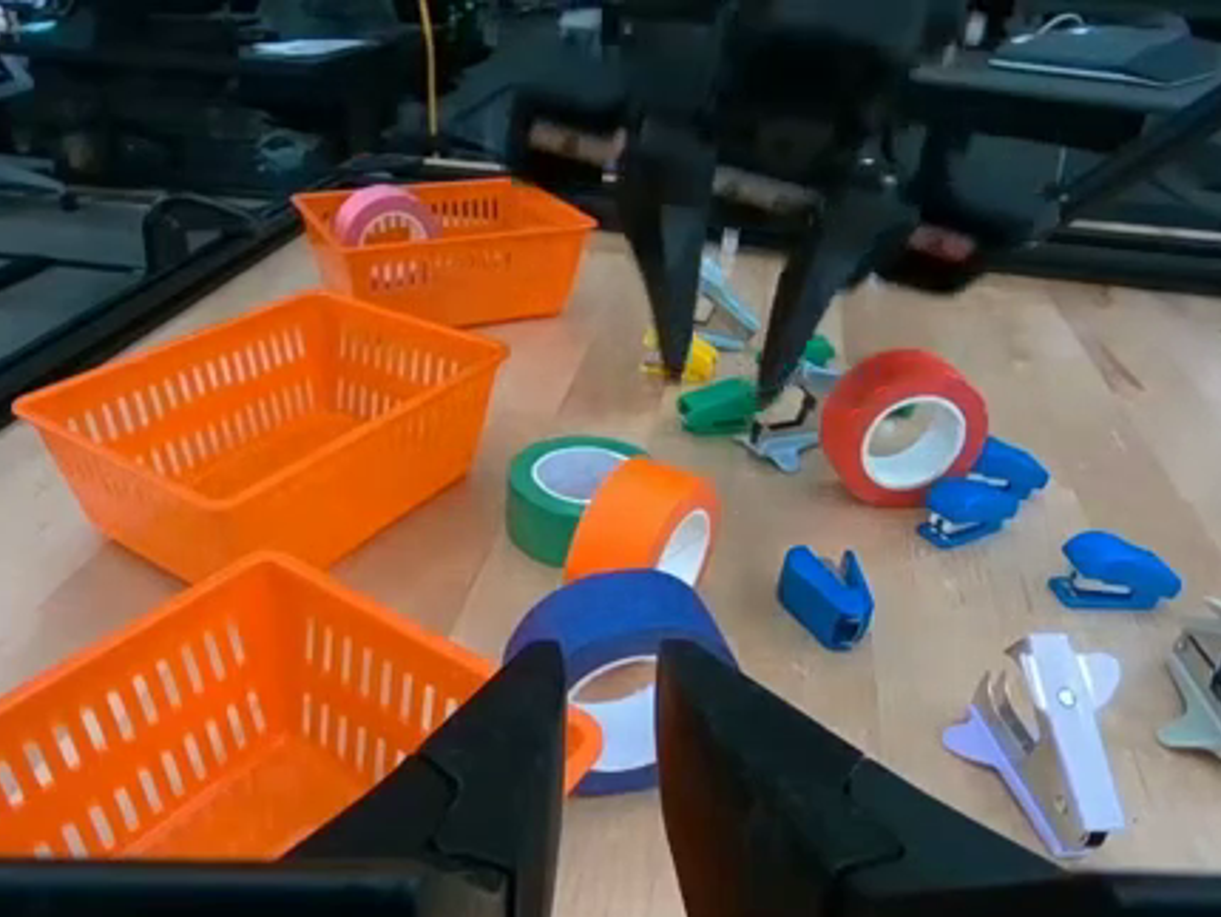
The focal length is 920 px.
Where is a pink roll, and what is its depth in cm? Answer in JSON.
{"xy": [376, 217], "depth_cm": 54.0}
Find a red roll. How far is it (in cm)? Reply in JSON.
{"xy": [901, 432], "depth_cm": 36.3}
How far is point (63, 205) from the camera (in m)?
3.620
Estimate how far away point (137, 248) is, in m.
3.191
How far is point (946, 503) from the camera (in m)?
0.355
